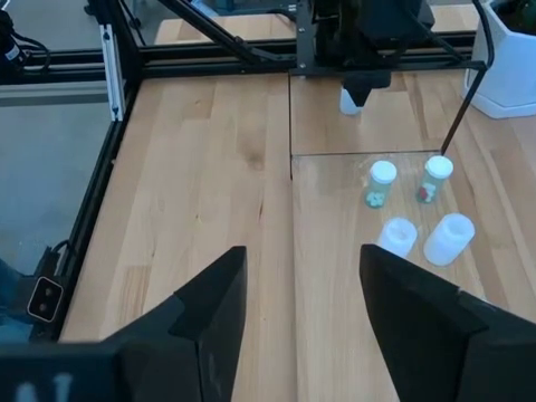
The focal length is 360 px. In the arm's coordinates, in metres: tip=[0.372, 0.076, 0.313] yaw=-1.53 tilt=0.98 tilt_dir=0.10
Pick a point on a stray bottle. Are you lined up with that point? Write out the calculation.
Stray bottle: pixel (439, 165)
Going straight down, the gripper lands at: (312, 392)
Gap right in the picture ≈ 0.149 m
Gap up in the picture ≈ 0.209 m
Picture right, in the arm's axes = (cos(yaw), sin(yaw)) = (cos(-1.53), sin(-1.53)) = (0.041, -0.999)
Picture up, in the arm's axes = (-sin(yaw), cos(yaw)) = (0.999, 0.041)
Move = gap right * picture right + gap up * picture up = 0.149 * (0.041, -0.999) + 0.209 * (0.999, 0.041) = (0.215, -0.140) m
Target = tip + move = (0.372, 0.076) + (0.215, -0.140) = (0.587, -0.064) m
Length of the move = sqrt(0.215^2 + (-0.140)^2) = 0.257 m
Lined up (within 0.02 m)? 0.257 >= 0.02, so no
